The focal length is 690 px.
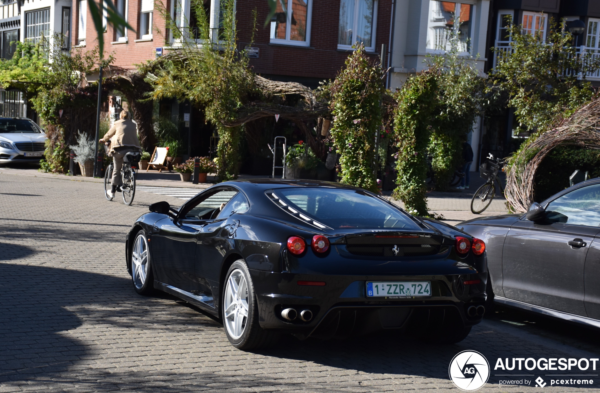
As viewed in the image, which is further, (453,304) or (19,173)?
(19,173)

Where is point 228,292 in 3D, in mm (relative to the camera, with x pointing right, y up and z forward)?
(-554, -748, 5359)

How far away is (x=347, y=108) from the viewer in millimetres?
14039

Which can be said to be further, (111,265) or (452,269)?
(111,265)

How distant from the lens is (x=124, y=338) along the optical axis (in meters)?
5.45

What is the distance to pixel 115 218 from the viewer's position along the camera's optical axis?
12938 millimetres

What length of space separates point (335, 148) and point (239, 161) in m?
4.70

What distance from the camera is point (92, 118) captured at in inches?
885

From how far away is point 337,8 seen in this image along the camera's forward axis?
26.6 meters

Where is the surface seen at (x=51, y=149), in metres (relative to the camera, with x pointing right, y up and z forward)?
(-8.23, 1.57, 22.83)

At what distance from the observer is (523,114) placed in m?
16.1

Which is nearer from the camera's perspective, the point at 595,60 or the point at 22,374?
the point at 22,374

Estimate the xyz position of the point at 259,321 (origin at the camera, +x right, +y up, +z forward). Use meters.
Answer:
(-0.29, -0.90, 4.94)

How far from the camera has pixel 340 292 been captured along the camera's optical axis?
473cm

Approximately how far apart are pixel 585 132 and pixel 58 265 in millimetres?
8563

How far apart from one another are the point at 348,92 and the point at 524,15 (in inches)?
790

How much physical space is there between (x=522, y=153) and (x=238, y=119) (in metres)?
10.3

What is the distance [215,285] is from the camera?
218 inches

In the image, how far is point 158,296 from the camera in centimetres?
703

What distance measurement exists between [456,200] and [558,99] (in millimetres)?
5102

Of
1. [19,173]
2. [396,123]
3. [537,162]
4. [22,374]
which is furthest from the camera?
[19,173]

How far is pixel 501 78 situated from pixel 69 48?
21.3 meters

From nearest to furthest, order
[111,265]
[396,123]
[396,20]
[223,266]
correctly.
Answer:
1. [223,266]
2. [111,265]
3. [396,123]
4. [396,20]
